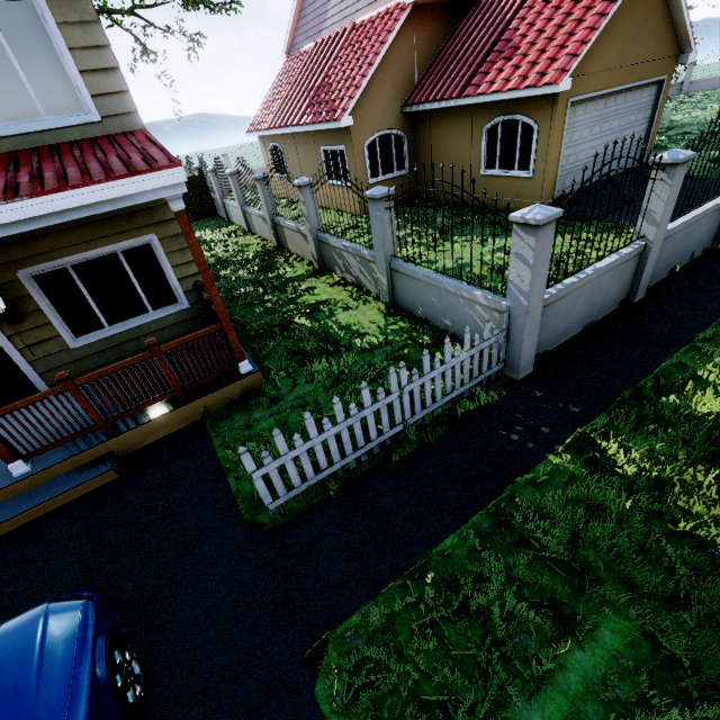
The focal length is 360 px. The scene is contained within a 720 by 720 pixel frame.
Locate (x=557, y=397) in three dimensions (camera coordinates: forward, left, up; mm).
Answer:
(5172, -2836, -541)

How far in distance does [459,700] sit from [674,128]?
2844 cm

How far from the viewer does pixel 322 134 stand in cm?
1452

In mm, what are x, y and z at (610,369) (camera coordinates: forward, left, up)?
(5473, -3805, -145)

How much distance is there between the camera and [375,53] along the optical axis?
12.1 m

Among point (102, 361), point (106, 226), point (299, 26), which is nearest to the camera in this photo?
point (106, 226)

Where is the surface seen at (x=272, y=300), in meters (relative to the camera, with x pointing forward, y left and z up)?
(9.12, 2.21, 1.50)

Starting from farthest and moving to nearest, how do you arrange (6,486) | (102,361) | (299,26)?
(299,26) > (102,361) > (6,486)

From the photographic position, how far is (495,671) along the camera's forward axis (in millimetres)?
2922

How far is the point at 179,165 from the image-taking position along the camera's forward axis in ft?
13.9

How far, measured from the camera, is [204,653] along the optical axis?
3289mm

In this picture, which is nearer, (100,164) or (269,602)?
(269,602)

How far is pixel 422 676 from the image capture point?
9.69 ft

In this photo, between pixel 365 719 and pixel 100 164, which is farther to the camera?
pixel 100 164

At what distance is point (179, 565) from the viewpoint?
3982 millimetres

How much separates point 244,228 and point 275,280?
718 centimetres

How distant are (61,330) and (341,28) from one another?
1678 centimetres

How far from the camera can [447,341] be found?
466 cm

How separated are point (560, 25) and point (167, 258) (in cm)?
1184

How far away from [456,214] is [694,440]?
33.6ft

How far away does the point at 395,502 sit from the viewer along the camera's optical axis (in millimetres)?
4223

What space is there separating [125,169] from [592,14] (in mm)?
11734

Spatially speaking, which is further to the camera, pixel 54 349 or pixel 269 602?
pixel 54 349
